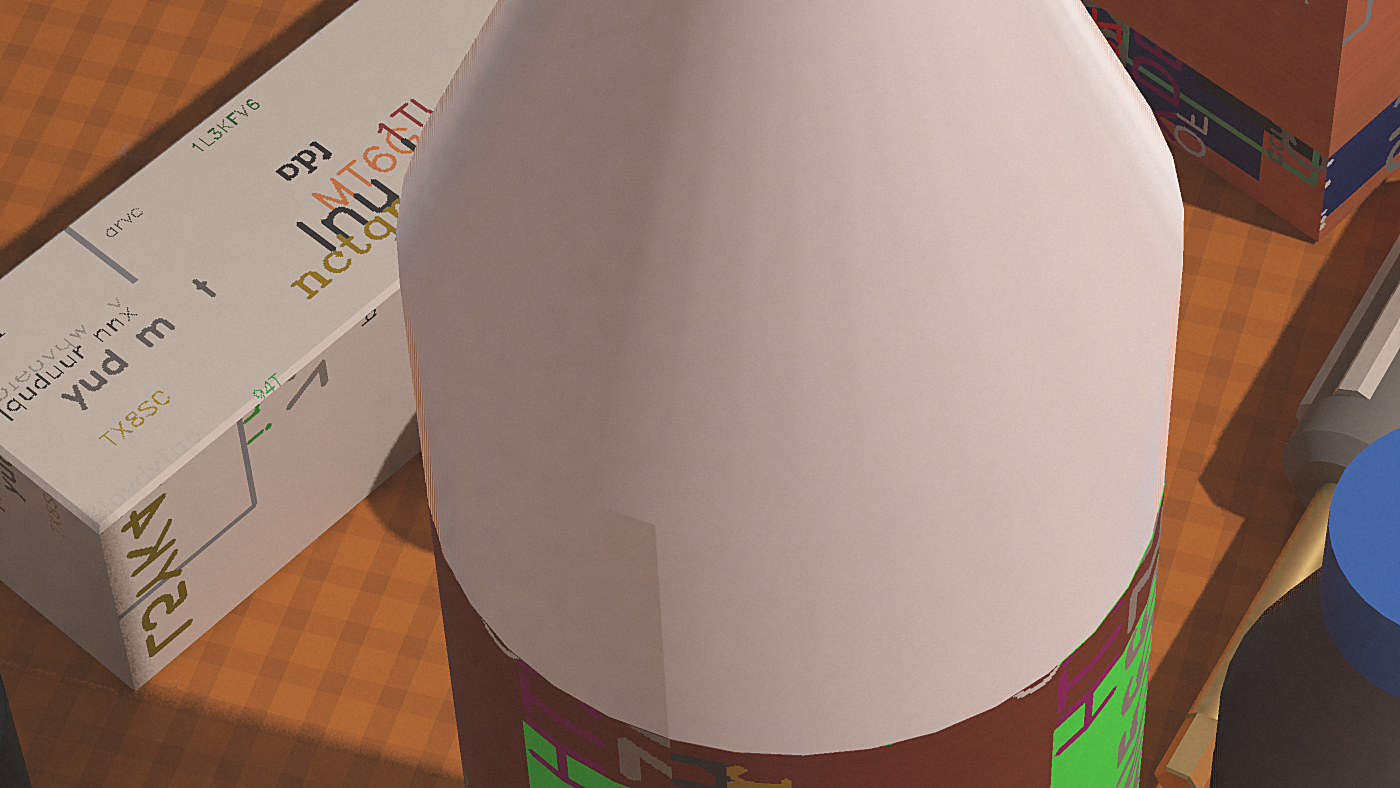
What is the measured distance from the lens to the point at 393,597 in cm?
64.3

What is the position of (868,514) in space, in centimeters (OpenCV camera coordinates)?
(1.5, 1.1, 41.8)

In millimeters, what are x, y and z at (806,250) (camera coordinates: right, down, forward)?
(9, -13, 404)

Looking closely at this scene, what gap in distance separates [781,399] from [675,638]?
0.034 metres

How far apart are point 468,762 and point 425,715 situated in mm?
136

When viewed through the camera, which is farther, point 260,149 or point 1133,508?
point 260,149

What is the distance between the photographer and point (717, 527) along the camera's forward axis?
16.48 inches

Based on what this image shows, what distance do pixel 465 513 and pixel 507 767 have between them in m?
0.042

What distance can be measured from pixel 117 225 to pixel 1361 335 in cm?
17.4

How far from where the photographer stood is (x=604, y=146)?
405 millimetres

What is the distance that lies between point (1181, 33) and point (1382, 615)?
0.657 feet

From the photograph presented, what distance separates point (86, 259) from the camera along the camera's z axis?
0.631 meters

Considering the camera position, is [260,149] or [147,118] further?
[147,118]

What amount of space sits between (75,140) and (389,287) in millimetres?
90

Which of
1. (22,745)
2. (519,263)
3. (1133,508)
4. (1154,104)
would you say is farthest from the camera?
(1154,104)

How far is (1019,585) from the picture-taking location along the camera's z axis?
436mm

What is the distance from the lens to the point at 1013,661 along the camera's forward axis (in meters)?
0.446

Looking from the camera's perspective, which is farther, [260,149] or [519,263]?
[260,149]

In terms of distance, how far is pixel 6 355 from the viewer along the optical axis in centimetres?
62.2

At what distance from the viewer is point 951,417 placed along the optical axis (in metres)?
0.416

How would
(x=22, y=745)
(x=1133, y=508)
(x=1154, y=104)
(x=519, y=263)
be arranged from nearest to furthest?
(x=519, y=263), (x=1133, y=508), (x=22, y=745), (x=1154, y=104)

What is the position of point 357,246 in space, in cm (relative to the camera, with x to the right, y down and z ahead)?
(-4.7, -2.0, 63.1)

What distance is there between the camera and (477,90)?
16.70 inches
